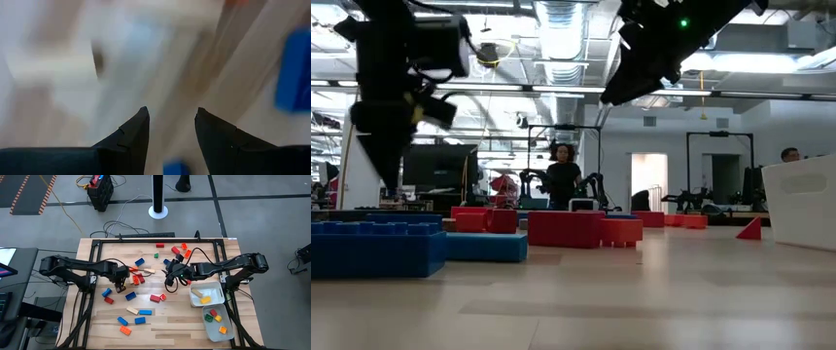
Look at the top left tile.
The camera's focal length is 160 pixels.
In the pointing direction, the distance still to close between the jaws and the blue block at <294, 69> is 2.2 centimetres.
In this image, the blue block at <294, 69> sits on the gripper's right.
